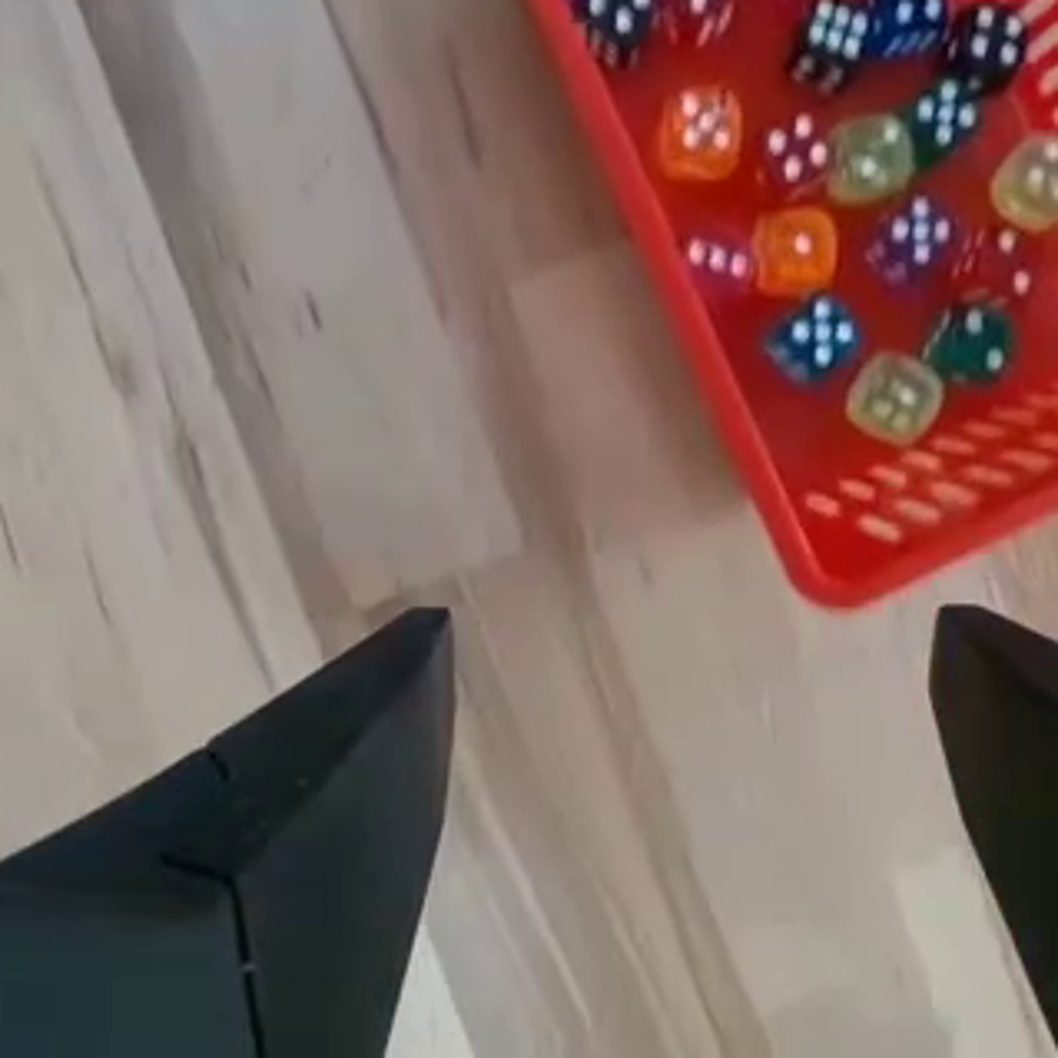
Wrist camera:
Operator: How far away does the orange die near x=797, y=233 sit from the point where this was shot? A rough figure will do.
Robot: The depth is 21 cm.
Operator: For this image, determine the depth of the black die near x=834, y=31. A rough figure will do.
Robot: Its depth is about 21 cm.
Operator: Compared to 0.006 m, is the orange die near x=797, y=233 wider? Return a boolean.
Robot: True
